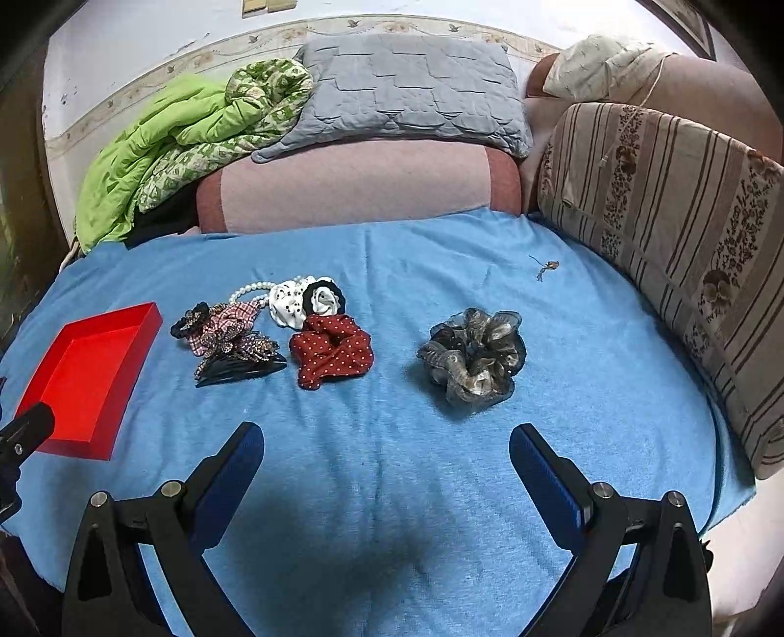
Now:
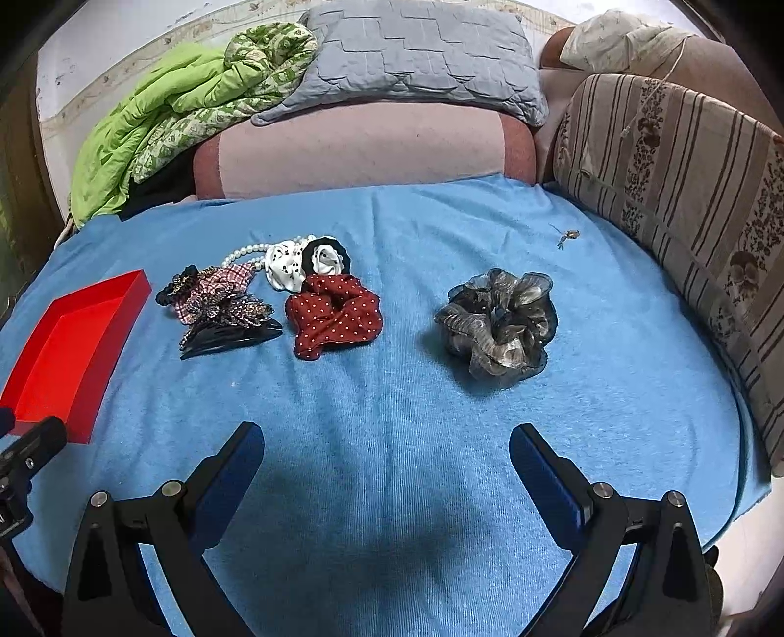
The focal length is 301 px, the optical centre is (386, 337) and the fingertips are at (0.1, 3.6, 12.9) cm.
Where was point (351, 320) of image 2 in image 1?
[346, 356]
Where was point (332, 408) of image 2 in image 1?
[330, 431]
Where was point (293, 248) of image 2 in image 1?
[294, 288]
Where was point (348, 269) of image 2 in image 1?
[343, 308]
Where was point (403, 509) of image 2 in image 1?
[390, 512]
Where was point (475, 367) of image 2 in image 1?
[451, 395]
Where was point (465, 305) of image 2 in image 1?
[443, 341]
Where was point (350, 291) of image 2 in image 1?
[345, 331]
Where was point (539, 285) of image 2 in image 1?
[509, 322]
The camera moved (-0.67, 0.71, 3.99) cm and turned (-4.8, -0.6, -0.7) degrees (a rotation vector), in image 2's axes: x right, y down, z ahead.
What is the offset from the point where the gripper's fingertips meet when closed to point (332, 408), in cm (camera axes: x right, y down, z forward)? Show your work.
In image 1: (330, 431)
Lens distortion: small
Without the rotation = (330, 431) rotated by (4.8, 0.6, 0.7) degrees = (333, 403)
Disparity in y = 403 - 408 = -5 px, too small to triangulate
Depth by eye ≈ 20.4 cm
Right of the camera ≈ -3.8 cm
Down from the camera ≈ 5.0 cm
Offset = (right, down, depth) - fingertips = (-3.8, 5.0, 20.4) - (0.1, 3.6, 12.9) = (-3.9, 1.4, 7.5) cm
Between the fingers? no
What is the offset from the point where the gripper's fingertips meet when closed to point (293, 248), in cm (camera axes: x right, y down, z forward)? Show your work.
In image 1: (294, 288)
Lens distortion: too large to triangulate
Depth by eye ≈ 31.2 cm
Right of the camera ≈ -10.4 cm
Down from the camera ≈ -9.9 cm
Offset = (right, down, depth) - fingertips = (-10.4, -9.9, 31.2) - (0.1, 3.6, 12.9) = (-10.5, -13.5, 18.3) cm
Between the fingers? no
